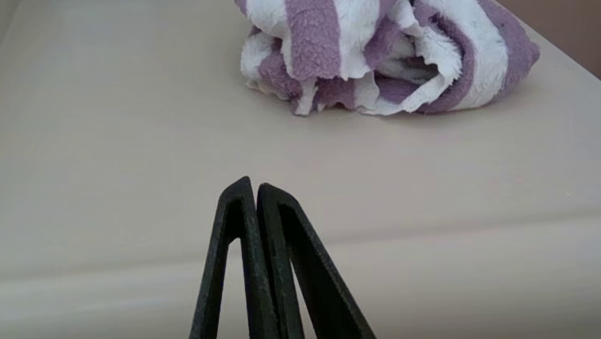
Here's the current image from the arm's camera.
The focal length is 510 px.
- At what distance from the camera does the surface at (151,191) appear? Measure in metres. No need to be exact. Return JSON.
- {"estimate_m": 0.22}
- Distance from camera: which is greater, the surface at (346,2) or the surface at (207,28)? Return JSON.
- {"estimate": "surface at (207,28)"}
- Using depth, how far is the surface at (151,191) from the towel at (371,25)? Measure in metres. No need to be exact. Return JSON.
- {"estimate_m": 0.13}
